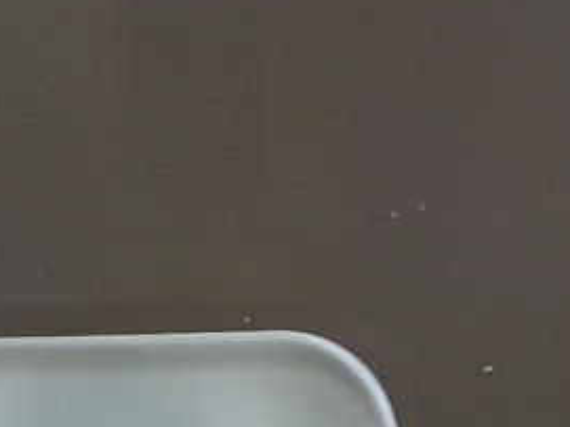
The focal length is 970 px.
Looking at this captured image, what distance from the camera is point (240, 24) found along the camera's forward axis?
0.30m

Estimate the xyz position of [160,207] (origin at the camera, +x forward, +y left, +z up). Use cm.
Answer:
(31.4, 3.8, 0.2)

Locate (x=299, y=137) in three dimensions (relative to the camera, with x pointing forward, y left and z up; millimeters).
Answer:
(297, -5, 23)

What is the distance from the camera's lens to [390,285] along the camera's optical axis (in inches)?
11.33

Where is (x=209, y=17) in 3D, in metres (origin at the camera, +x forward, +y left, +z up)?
(0.308, 0.023, 0.061)

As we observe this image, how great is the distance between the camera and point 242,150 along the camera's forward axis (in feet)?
1.00

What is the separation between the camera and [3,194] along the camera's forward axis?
13.18 inches

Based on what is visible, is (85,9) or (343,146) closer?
(343,146)

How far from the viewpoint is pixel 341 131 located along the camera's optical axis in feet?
0.96

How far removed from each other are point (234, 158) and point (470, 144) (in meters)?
0.07

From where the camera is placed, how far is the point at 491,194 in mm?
276

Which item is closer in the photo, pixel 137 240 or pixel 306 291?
pixel 306 291

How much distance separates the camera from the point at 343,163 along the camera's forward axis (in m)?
0.29

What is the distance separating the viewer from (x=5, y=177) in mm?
334

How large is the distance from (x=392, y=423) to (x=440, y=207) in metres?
0.06

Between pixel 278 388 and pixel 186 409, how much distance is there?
1.24 inches

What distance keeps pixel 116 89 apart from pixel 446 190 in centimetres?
11.2

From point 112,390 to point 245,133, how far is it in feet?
0.30

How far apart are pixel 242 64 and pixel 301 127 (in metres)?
0.03

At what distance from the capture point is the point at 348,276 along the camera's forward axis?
0.959 ft

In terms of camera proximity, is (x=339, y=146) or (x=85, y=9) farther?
(x=85, y=9)
